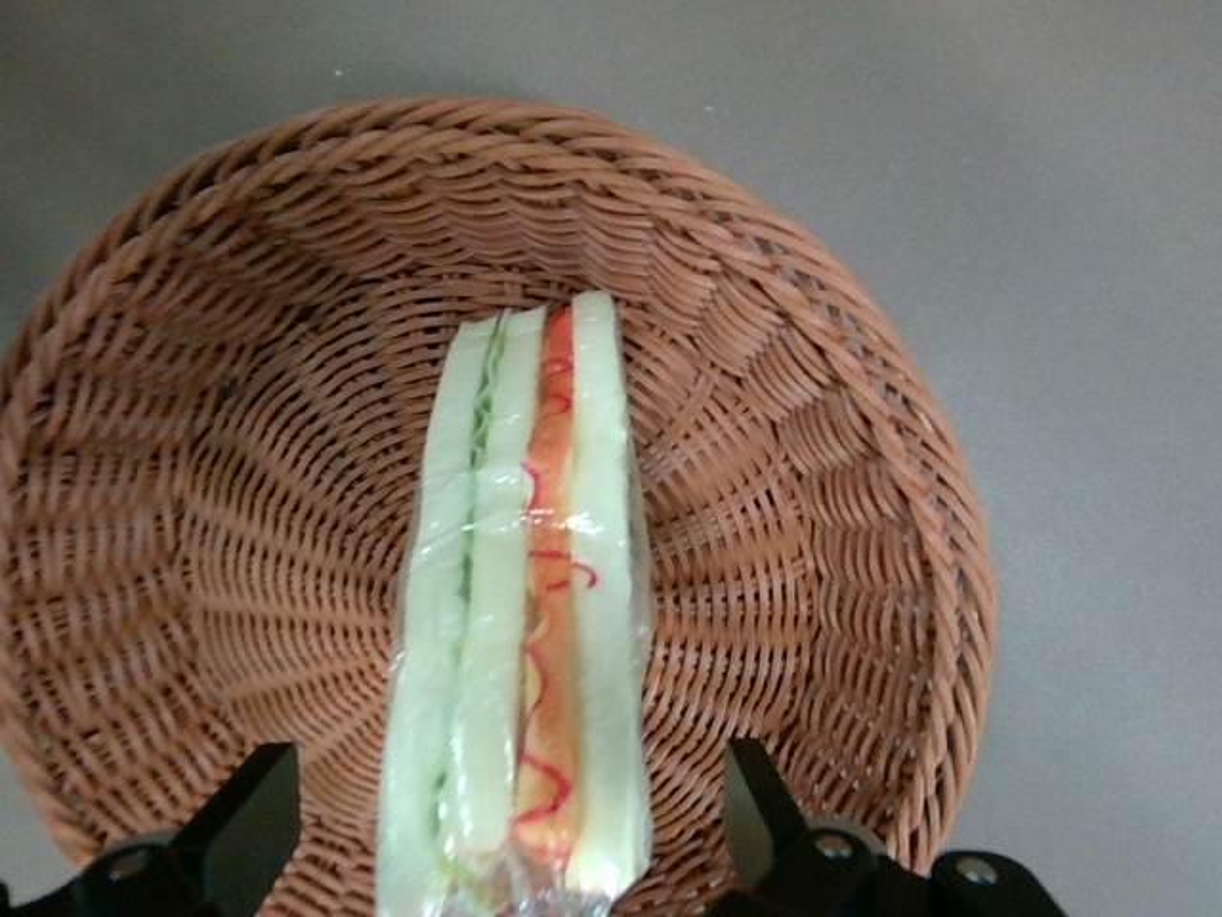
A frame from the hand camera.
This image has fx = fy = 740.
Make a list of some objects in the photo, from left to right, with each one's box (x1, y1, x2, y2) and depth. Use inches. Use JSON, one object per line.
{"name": "brown wicker basket", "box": [0, 97, 995, 917], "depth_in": 9.6}
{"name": "wrapped sandwich", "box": [376, 292, 651, 917], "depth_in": 5.3}

